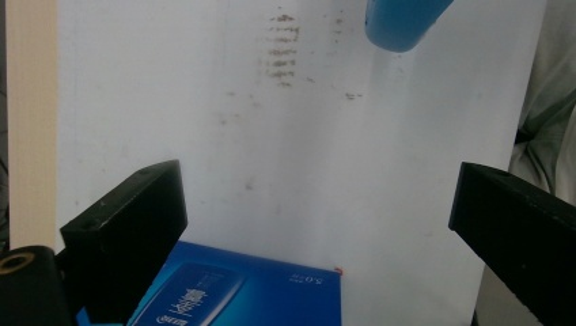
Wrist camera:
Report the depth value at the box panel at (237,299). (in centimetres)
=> Around 24.9 cm.
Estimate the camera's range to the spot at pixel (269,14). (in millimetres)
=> Around 300 mm.
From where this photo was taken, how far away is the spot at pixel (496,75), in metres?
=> Around 0.277 m.
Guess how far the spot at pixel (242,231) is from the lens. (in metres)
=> Around 0.333 m.
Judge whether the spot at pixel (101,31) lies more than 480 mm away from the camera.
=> No.
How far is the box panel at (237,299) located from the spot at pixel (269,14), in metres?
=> Around 0.273 m.
